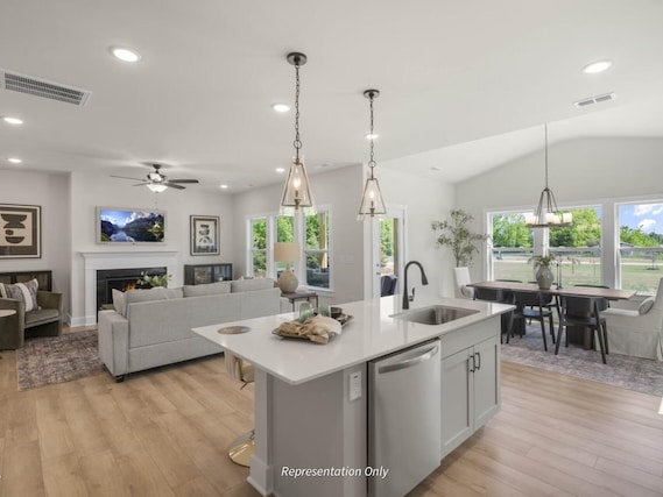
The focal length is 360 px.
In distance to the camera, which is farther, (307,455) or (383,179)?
(383,179)

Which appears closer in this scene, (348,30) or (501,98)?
(348,30)

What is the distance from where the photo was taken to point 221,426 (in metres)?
2.71

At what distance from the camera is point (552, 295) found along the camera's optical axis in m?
4.62

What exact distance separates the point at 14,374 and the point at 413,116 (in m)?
4.95

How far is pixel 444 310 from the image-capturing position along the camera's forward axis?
2854 millimetres

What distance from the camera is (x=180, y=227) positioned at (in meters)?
7.37

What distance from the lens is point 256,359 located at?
157 centimetres

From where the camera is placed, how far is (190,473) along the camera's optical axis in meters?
2.17

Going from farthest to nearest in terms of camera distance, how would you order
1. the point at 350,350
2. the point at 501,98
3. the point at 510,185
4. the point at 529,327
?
the point at 510,185, the point at 529,327, the point at 501,98, the point at 350,350

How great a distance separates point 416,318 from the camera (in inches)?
109

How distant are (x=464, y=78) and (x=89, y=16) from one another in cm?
250

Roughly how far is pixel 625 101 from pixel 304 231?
4.86 meters

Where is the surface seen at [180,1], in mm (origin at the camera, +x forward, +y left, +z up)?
(1878, 795, 1299)

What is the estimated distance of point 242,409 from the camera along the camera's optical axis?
9.76 feet

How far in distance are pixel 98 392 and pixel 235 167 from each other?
3.73m

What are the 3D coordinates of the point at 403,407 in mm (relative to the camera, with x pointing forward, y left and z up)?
(1762, -361, -794)

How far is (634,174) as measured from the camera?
541 cm

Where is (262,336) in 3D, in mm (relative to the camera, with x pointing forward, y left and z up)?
(1962, 377, -488)

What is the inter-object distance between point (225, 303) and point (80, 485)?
230 centimetres

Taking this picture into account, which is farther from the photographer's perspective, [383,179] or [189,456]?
[383,179]

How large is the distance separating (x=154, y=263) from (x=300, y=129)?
4564 millimetres

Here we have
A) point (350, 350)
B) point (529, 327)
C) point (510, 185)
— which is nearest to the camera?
point (350, 350)
